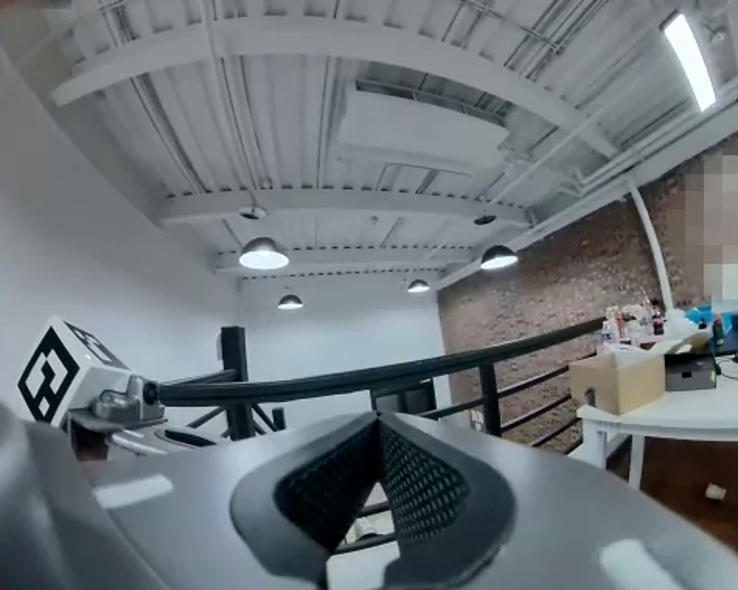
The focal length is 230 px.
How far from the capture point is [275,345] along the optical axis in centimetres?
543.7

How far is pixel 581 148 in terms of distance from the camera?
2.027 m

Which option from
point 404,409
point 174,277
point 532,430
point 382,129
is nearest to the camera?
point 382,129

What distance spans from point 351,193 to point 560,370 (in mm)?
2813

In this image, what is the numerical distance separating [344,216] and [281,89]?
218.4 cm

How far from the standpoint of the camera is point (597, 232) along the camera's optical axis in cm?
247.7

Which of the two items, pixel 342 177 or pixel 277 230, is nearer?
pixel 342 177

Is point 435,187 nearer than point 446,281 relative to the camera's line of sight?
Yes

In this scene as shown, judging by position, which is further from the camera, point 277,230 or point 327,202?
point 277,230

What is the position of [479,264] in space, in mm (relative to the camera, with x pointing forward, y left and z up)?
(5086, -2543, 709)

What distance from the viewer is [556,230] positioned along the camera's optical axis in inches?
124.37

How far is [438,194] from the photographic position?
3179 millimetres

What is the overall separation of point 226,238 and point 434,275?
5.362 m

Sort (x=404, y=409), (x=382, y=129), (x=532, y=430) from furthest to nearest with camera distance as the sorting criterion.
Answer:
1. (x=404, y=409)
2. (x=532, y=430)
3. (x=382, y=129)

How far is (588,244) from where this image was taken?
8.668 ft

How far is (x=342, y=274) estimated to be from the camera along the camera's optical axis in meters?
6.190

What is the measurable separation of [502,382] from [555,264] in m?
2.726

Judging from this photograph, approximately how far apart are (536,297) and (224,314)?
20.152 feet

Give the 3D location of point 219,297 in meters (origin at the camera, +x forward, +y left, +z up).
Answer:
(4.406, 3.047, -0.042)

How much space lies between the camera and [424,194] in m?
3.112

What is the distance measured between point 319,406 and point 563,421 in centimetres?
506.1

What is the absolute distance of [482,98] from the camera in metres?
1.631

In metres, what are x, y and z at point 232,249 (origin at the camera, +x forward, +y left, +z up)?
(4.166, 2.624, 0.878)
